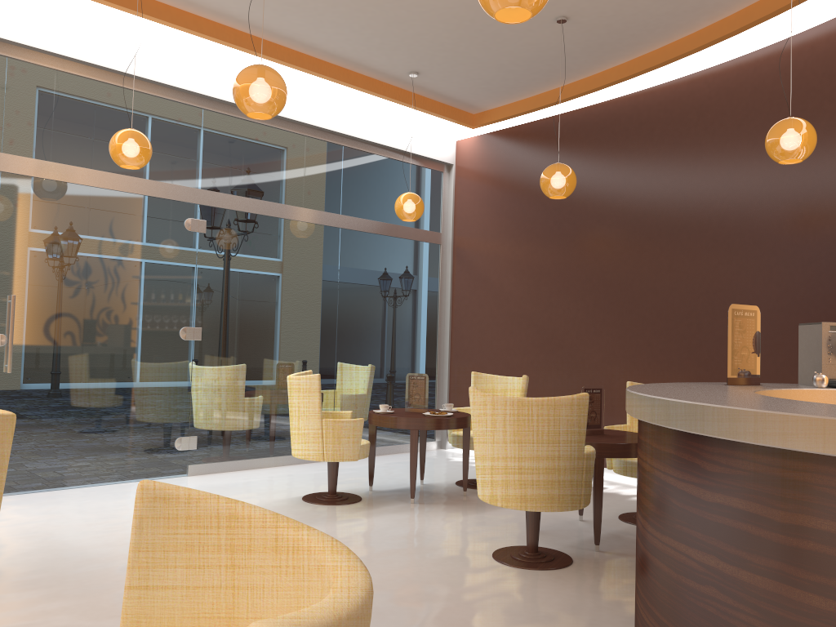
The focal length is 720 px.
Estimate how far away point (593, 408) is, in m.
4.949
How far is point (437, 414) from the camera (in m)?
5.985
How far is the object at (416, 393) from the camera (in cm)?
622.7
